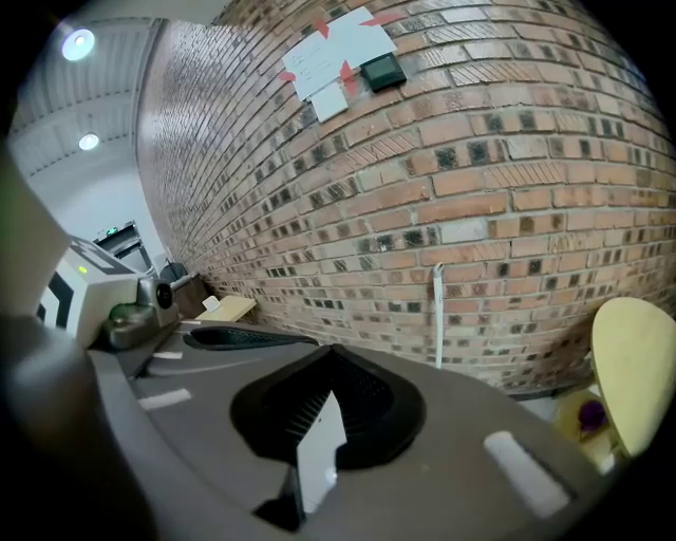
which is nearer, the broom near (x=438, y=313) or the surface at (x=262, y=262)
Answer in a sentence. The nearer to the camera, of the broom near (x=438, y=313) and the surface at (x=262, y=262), is the broom near (x=438, y=313).
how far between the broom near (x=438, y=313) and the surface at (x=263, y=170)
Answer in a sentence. The actual distance between the broom near (x=438, y=313) and the surface at (x=263, y=170) is close to 30 inches.
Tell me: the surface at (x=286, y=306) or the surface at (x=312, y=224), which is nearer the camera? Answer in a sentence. Comparing the surface at (x=286, y=306) with the surface at (x=312, y=224), the nearer to the camera is the surface at (x=312, y=224).
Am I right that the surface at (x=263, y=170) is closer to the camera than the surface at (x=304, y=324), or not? yes
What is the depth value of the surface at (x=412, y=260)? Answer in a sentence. From the viewpoint of this photo, the surface at (x=412, y=260) is 17 inches away.
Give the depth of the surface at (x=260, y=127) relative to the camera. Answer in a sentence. The camera is separated from the surface at (x=260, y=127) by 17 inches.
